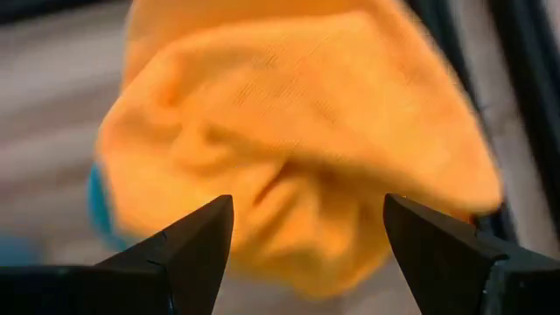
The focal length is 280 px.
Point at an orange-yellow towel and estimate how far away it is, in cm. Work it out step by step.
Location: (292, 108)
Endpoints: (97, 148), (486, 148)
Apparent size = 486 - 97 = 389 px
Physical size ~ 23.6 cm
Distance from the camera = focal length * physical size / apparent size = 280 * 23.6 / 389 = 17.0 cm
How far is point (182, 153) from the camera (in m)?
0.18
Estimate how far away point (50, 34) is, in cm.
23.5
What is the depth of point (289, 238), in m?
0.16
